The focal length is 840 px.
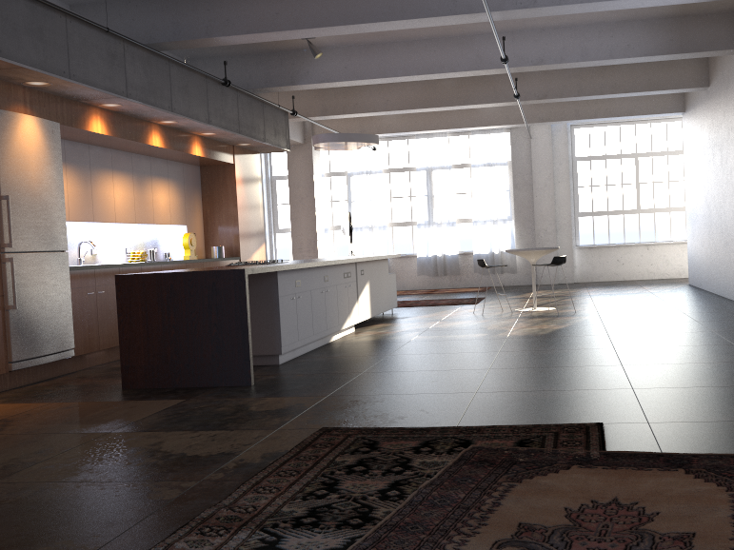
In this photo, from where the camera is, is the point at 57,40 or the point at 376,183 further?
the point at 376,183

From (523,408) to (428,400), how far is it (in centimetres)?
77

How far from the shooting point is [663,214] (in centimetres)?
1943

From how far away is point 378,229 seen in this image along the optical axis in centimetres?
2066

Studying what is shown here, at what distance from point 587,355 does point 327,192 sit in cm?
1418

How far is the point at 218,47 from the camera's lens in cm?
1190

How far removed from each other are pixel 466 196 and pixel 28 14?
14.1m

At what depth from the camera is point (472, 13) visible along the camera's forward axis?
875 cm

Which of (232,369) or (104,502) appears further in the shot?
(232,369)

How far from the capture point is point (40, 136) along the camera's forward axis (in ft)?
26.5

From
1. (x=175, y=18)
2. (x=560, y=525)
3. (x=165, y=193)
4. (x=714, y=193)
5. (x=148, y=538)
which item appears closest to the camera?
(x=560, y=525)

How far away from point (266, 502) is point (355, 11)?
260 inches

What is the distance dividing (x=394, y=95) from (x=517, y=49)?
3.70 meters

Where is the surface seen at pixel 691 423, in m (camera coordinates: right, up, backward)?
(1.82, -0.83, -4.59)

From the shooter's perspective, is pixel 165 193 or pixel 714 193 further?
pixel 714 193

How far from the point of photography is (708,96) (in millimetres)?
13714

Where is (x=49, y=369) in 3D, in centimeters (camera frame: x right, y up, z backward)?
(-299, -90, -827)

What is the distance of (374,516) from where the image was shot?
131 inches

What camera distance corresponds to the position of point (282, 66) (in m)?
12.3

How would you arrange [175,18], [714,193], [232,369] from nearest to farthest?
1. [232,369]
2. [175,18]
3. [714,193]

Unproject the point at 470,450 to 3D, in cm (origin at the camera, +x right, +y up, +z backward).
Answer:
(52, -88, -421)

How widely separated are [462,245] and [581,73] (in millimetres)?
6991

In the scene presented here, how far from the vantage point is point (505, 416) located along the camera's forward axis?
16.8 feet
